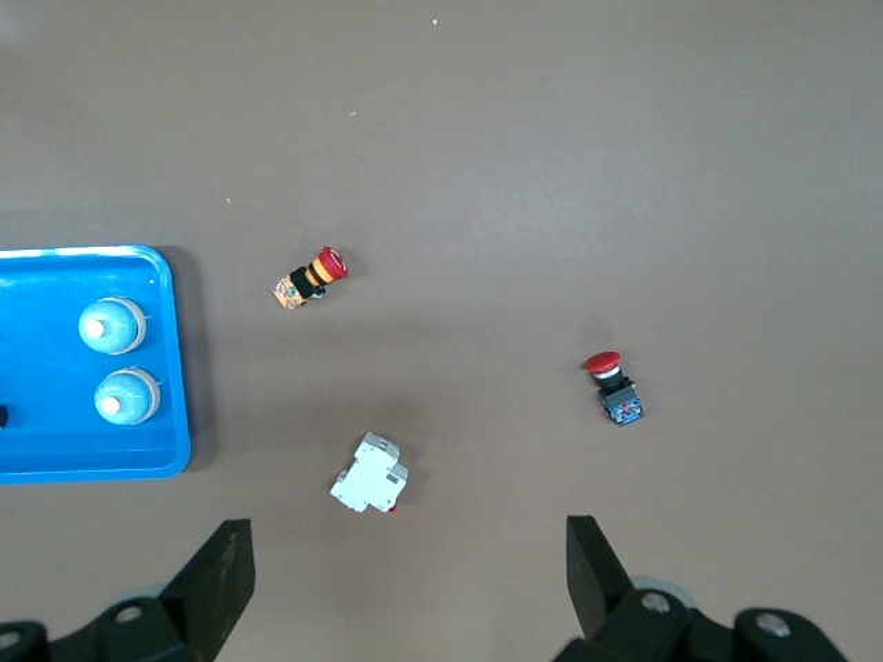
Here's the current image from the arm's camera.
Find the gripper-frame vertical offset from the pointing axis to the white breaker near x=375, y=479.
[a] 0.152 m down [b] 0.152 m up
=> [a]
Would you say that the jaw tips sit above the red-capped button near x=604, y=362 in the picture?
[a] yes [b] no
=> [b]
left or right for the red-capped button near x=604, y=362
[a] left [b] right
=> [b]
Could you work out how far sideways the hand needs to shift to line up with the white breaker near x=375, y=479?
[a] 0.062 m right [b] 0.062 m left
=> [b]
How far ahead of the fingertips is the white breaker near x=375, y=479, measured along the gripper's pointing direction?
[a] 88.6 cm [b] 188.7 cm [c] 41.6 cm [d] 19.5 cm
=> [c]
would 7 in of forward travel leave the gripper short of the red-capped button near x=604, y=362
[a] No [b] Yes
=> [b]
